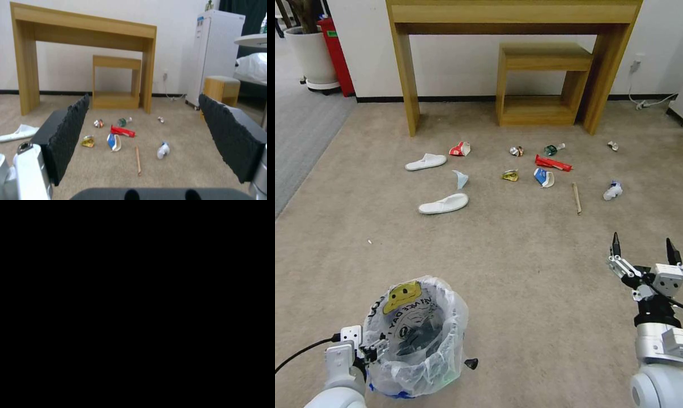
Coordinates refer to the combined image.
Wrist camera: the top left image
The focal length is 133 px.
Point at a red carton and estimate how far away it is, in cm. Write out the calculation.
Position in the image: (122, 131)
Edge pixels: (110, 128), (135, 135)
Apparent size = √((135 - 110)² + (135 - 128)²) = 26 px
Physical size ≈ 22.1 cm
Distance from the camera = focal length · physical size / apparent size = 133 · 22.1 / 26 = 113.1 cm
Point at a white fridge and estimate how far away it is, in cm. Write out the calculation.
Position in the image: (214, 52)
Edge pixels: (193, 55), (234, 63)
Apparent size = √((234 - 193)² + (63 - 55)²) = 42 px
Physical size ≈ 55.7 cm
Distance from the camera = focal length · physical size / apparent size = 133 · 55.7 / 42 = 176.4 cm
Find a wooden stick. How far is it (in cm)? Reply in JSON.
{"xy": [137, 159], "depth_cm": 88.1}
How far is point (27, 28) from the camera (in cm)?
129.9
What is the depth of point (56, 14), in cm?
120.8
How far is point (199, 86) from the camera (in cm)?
182.9
